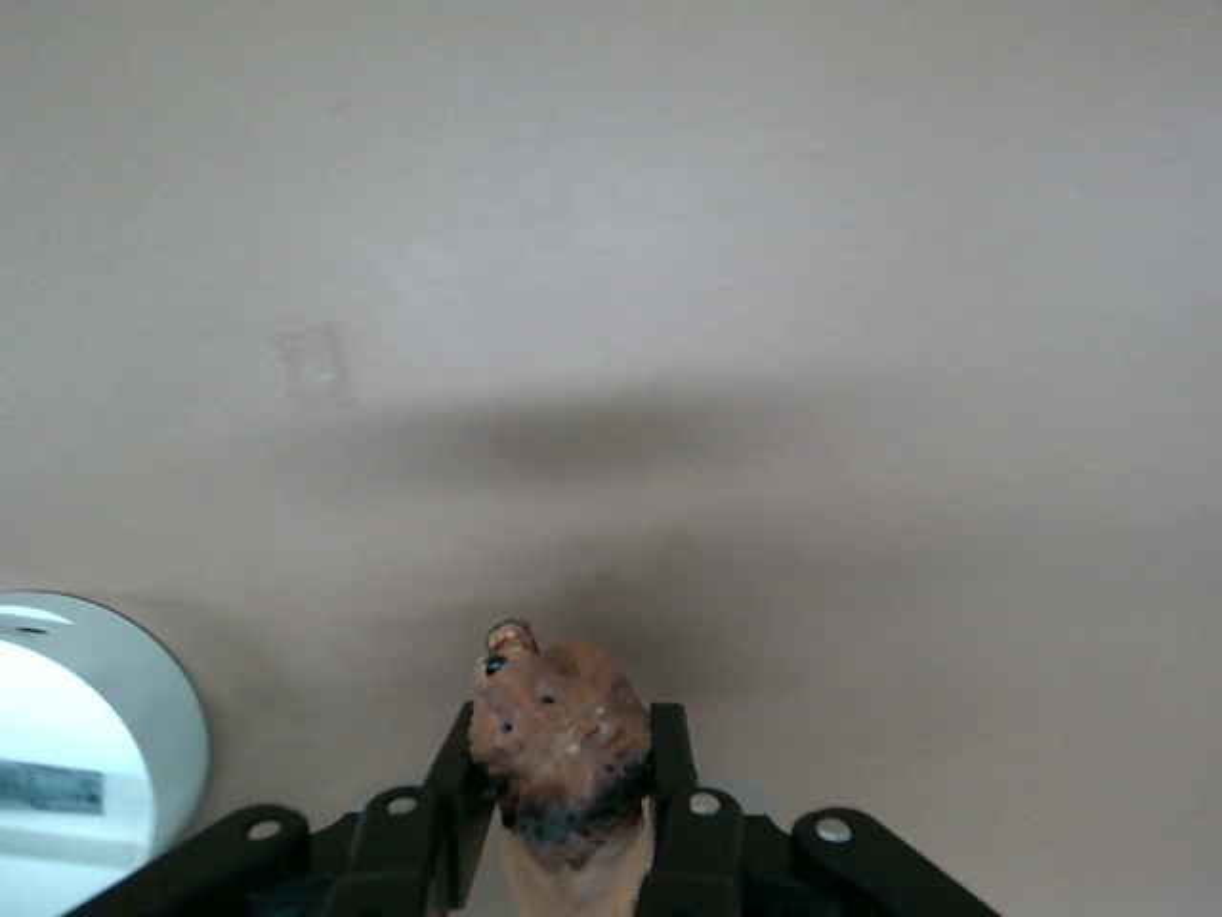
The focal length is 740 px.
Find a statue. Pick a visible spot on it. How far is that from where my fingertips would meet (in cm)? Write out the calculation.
Where the fingertips would meet: at (570, 746), depth ≈ 16.4 cm
Statue: at (562, 736), depth ≈ 13.4 cm
Forward = object depth − fingertip depth = 13.4 − 16.4 = -3.0 cm
Right of the fingertips ≈ 0.0 cm
Down from the fingertips ≈ -1.3 cm
Straight-line distance = √(forward² + right² + down²) = √((-3.0)² + 0.0² + (-1.3)²) = 3.3 cm
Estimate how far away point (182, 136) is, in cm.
23.9
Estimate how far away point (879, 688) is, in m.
0.288
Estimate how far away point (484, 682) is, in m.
0.139
